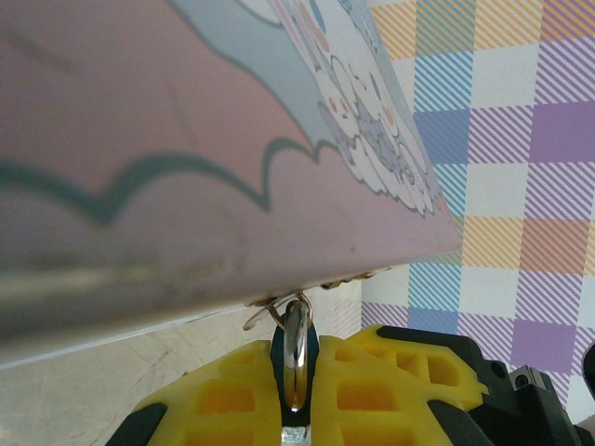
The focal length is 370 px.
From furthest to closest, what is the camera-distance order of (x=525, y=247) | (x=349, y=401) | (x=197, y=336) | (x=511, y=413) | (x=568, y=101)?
(x=525, y=247) > (x=568, y=101) > (x=197, y=336) > (x=511, y=413) > (x=349, y=401)

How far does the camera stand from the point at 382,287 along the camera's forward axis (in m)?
0.70

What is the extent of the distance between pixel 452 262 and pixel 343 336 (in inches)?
9.81

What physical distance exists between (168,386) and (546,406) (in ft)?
0.43

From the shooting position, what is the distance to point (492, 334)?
2.098 feet

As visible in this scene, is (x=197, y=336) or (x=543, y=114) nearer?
(x=197, y=336)

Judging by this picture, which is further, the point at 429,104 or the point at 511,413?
the point at 429,104

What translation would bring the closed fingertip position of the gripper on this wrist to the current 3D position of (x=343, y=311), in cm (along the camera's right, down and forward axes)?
(7.4, 9.2, 43.6)

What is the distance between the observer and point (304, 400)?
0.08m

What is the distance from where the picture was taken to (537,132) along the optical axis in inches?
21.99

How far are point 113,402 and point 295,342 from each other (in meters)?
0.12

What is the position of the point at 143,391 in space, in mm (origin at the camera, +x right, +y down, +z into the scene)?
(-71, 80, 173)

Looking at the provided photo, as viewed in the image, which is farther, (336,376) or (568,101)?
(568,101)

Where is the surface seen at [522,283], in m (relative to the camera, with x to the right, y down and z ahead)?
(0.385, 0.100, 0.607)

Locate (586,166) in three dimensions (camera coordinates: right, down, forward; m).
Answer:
(0.443, -0.087, 0.544)

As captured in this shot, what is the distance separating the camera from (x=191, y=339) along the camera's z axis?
0.674 feet

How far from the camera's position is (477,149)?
594mm

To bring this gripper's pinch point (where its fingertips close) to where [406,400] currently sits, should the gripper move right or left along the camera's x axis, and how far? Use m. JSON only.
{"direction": "right", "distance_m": 0.020}

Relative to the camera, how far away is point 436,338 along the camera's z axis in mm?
137

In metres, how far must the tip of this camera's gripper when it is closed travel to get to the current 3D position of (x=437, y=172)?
0.60

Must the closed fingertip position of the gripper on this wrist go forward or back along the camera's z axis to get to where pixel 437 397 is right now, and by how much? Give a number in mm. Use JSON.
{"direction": "back", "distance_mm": 29}

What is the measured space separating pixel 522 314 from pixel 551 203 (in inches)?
7.63

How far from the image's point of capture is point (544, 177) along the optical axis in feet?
1.86

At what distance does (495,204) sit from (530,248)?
9.0 centimetres

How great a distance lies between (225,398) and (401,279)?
2.132 feet

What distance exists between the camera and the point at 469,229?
621 millimetres

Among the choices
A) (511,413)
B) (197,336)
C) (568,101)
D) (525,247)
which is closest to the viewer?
(511,413)
